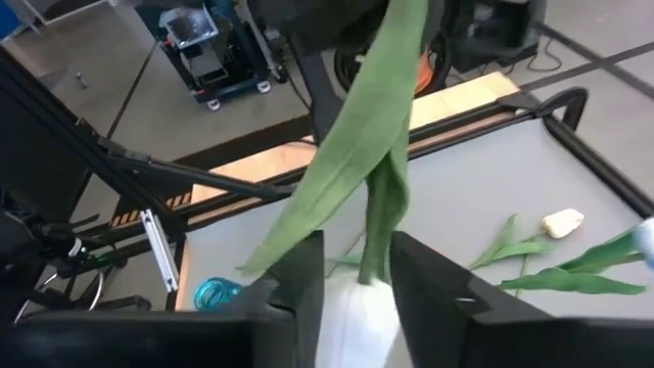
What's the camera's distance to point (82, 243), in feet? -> 2.2ft
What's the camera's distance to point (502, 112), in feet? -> 2.1ft
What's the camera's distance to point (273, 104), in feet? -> 8.1ft
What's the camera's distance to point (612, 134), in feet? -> 5.0ft
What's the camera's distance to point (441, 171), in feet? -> 1.9ft
